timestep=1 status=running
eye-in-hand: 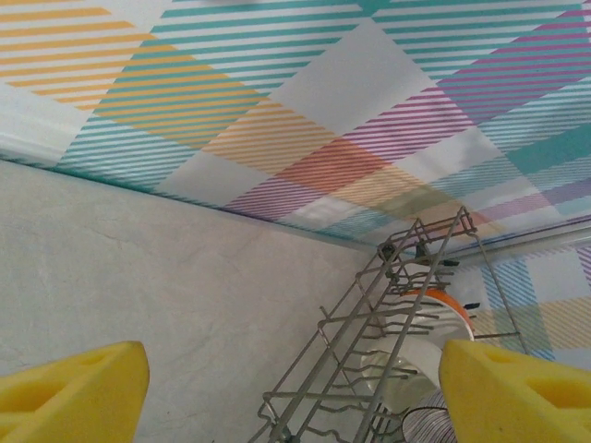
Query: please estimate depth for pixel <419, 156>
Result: 37.4 centimetres.
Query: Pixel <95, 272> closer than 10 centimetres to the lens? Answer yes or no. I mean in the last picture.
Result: No.
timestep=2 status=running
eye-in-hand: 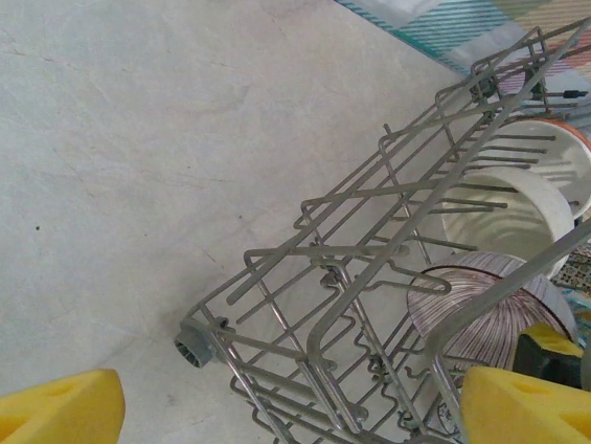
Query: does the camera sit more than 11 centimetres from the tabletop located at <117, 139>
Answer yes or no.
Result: Yes.
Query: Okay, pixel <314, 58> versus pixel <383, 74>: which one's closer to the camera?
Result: Pixel <314, 58>.
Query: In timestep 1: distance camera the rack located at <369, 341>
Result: 54.3 centimetres.
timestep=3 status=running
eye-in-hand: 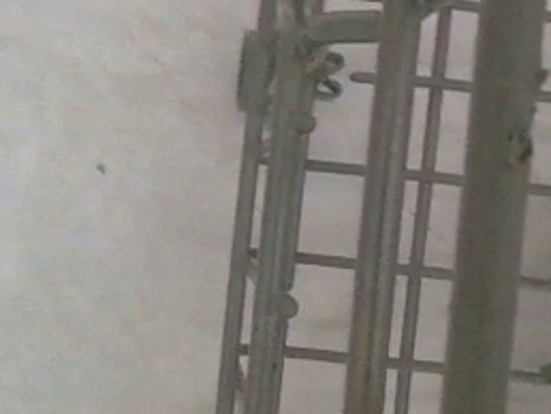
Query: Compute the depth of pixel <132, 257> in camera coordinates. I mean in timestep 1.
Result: 32.4 centimetres.
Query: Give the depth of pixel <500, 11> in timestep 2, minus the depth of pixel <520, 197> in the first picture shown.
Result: -7.3 centimetres.
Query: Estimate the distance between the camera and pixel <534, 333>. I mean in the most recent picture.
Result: 30.5 centimetres.
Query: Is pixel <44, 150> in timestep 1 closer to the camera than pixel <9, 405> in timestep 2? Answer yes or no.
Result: No.
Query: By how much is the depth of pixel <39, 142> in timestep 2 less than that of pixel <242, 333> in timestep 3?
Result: 5.1 centimetres.
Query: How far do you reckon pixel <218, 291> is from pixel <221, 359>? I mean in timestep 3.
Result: 2.3 centimetres.
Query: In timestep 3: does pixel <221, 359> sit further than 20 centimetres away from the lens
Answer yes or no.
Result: Yes.
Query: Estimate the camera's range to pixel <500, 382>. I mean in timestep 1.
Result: 6.8 centimetres.
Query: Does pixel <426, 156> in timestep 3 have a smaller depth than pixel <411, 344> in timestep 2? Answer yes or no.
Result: Yes.
